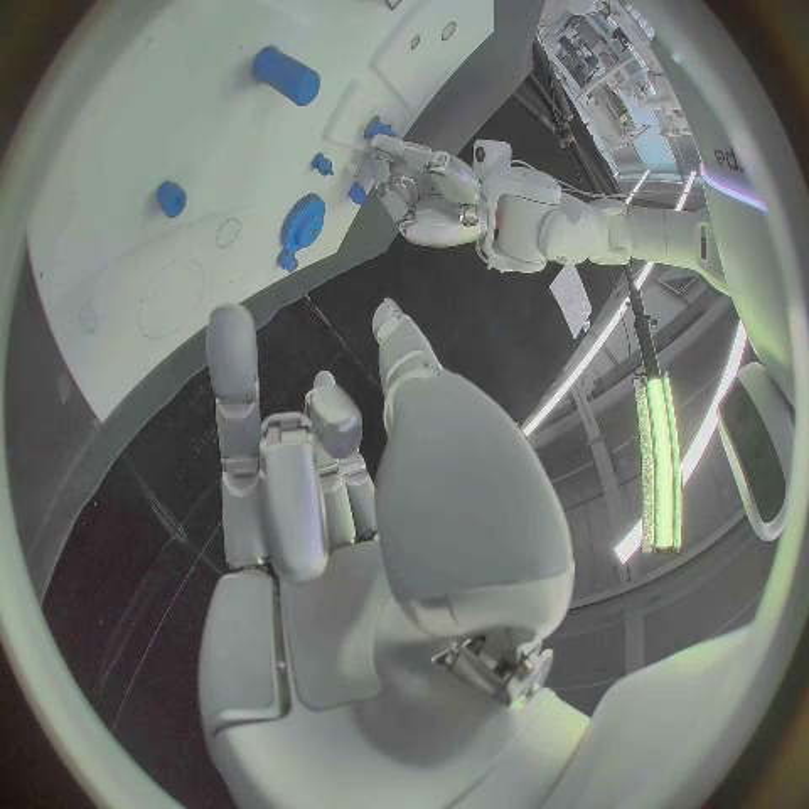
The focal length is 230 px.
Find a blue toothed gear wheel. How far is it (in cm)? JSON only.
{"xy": [302, 226], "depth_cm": 20.8}
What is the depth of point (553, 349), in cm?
103.8
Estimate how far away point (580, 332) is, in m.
1.003
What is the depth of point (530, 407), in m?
1.171
